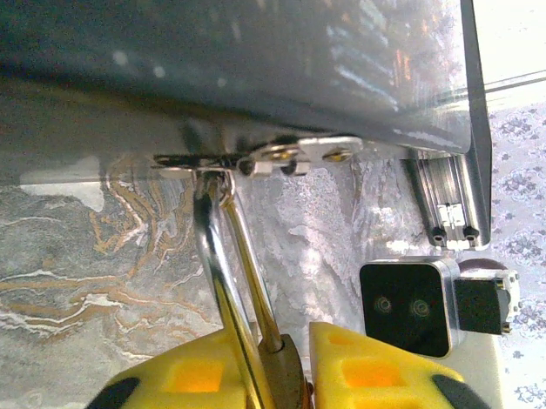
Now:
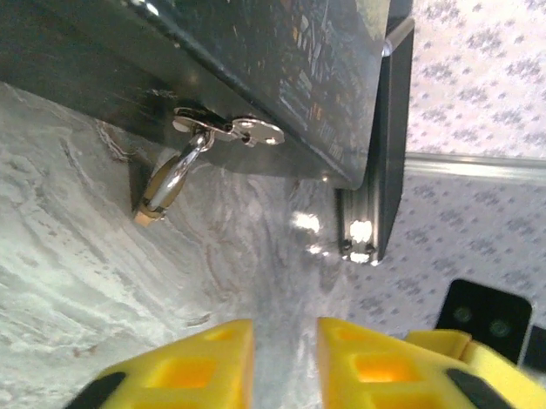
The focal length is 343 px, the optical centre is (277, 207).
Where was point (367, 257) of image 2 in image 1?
[468, 242]
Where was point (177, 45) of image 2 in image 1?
moved
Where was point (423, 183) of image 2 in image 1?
[512, 116]
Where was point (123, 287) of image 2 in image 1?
out of view
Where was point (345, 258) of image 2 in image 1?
[439, 248]
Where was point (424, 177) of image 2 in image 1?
[511, 108]
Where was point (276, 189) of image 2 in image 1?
[331, 217]
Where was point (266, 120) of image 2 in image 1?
moved
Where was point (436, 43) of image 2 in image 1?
out of view
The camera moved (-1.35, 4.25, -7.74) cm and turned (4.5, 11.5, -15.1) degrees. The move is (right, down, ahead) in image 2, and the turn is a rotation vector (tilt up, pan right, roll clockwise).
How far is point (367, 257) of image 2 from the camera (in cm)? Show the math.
In image 1: (468, 242)
Lens distortion: small
With the camera's turn undone = (468, 242) rotated by (-4.5, -11.5, 15.1) degrees = (371, 302)
Shift in y = 302 - 257 = 45 px
Pixels from centre = 302 - 207 = 95 px
Depth = (focal length * move down - pixels from centre * move ahead) / shift = (343 * 4.25 - 95 * (-7.74)) / 45 = (1457.75 - (-735.3)) / 45 = 2193.05 / 45 = 48.7 cm
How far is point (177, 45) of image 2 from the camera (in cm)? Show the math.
In image 1: it moved, so can't triangulate
Depth: about 6.1 cm
